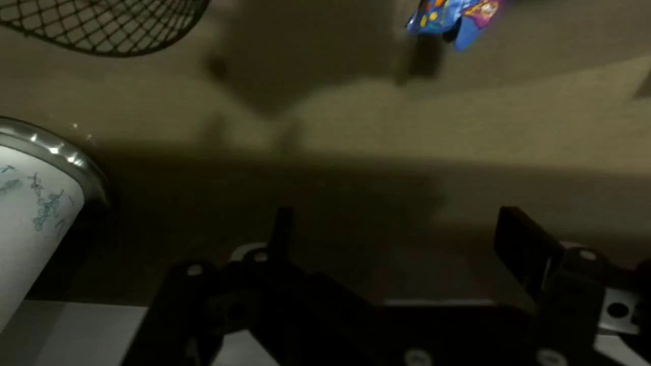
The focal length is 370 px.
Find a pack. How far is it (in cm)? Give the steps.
Pixel: (455, 20)
Edges: (406, 25), (487, 25)
Apparent span = 487 - 406 = 81 px
Physical span: about 6.1 cm
Distance = focal length * physical span / apparent span = 370 * 6.1 / 81 = 27.9 cm
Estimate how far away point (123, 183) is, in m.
0.46
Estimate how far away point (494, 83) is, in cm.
33.7
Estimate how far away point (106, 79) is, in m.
0.35
